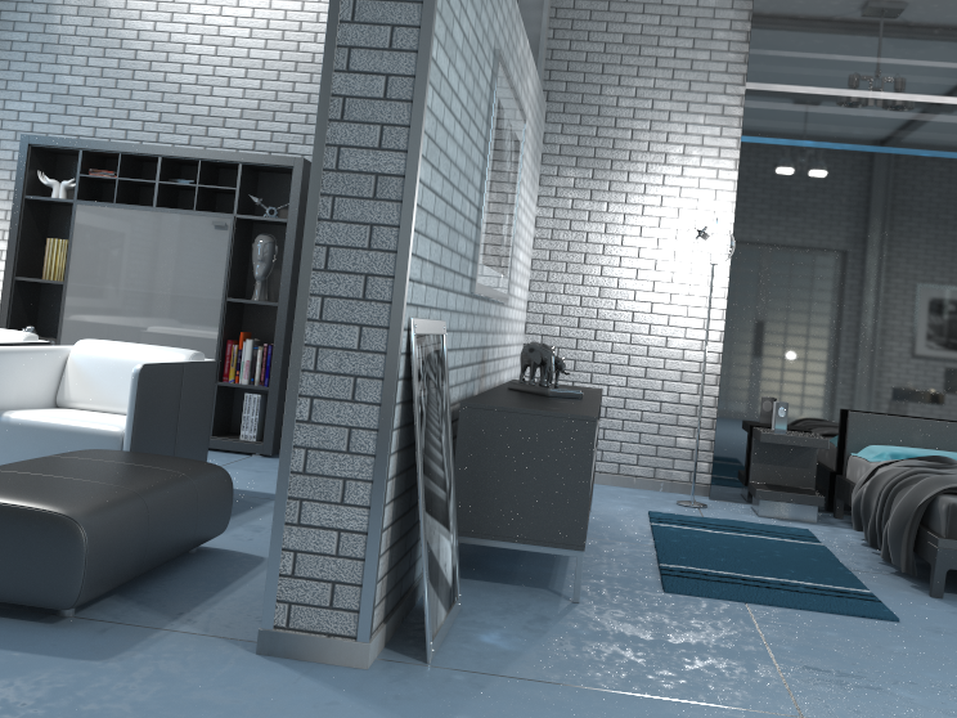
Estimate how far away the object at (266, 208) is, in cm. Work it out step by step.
Endpoints: (249, 197), (288, 206)
True size ~ 26.7 cm
Apparent size = sqrt((288 - 249)**2 + (206 - 197)**2) = 40 px
Focal length ~ 1140 px
Depth = focal length * true size / apparent size = 1140 * 26.7 / 40 = 761.0 cm
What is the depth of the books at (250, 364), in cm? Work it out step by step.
Endpoints: (252, 338), (248, 383)
True size ~ 29.3 cm
Apparent size = sqrt((252 - 248)**2 + (383 - 338)**2) = 45 px
Depth = focal length * true size / apparent size = 1140 * 29.3 / 45 = 742.3 cm
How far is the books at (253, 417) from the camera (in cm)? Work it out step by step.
Endpoints: (254, 392), (250, 441)
True size ~ 32.0 cm
Apparent size = sqrt((254 - 250)**2 + (441 - 392)**2) = 49 px
Depth = focal length * true size / apparent size = 1140 * 32.0 / 49 = 744.5 cm
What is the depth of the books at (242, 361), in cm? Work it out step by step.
Endpoints: (245, 340), (244, 383)
True size ~ 27.9 cm
Apparent size = sqrt((245 - 244)**2 + (383 - 340)**2) = 43 px
Depth = focal length * true size / apparent size = 1140 * 27.9 / 43 = 739.7 cm
